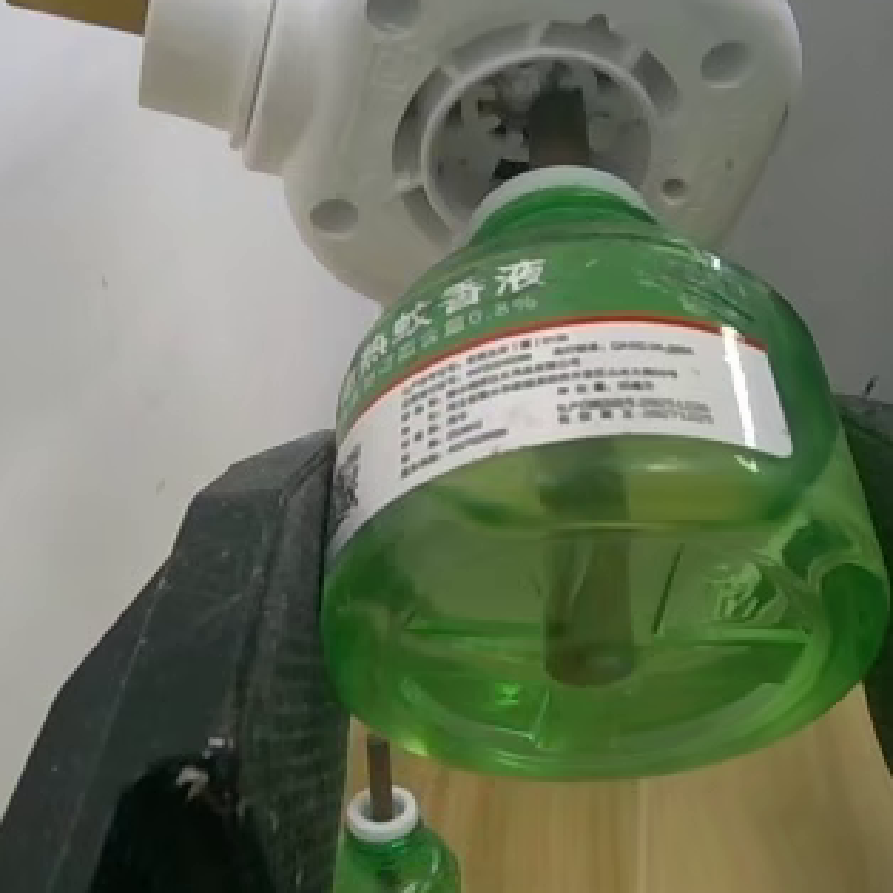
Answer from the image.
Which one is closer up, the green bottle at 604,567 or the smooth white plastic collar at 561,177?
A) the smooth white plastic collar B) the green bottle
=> B) the green bottle
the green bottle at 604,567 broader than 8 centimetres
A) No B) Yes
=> A) No
